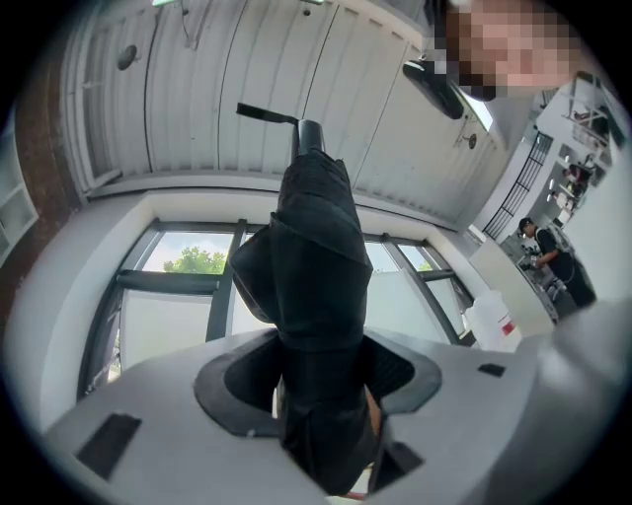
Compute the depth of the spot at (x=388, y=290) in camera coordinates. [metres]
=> 1.219 m
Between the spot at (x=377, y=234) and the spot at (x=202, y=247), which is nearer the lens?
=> The spot at (x=202, y=247)
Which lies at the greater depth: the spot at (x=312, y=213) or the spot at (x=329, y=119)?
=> The spot at (x=329, y=119)
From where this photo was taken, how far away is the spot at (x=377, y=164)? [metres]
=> 1.446 m
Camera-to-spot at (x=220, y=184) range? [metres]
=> 1.129 m
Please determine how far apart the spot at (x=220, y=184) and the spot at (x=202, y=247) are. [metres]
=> 0.577 m
